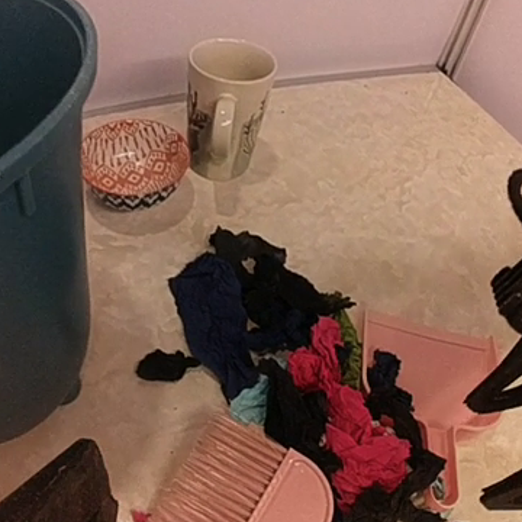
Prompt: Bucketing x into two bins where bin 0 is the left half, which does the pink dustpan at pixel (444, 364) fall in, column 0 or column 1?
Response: column 1

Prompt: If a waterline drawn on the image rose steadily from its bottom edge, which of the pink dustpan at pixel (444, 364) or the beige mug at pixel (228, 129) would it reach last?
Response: the beige mug

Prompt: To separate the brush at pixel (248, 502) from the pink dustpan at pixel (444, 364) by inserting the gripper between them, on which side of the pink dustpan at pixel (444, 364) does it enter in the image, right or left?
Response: left

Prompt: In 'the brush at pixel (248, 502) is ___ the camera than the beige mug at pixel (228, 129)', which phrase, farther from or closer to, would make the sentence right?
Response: closer to

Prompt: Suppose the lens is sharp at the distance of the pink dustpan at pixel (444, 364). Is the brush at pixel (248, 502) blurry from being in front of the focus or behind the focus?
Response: in front of the focus

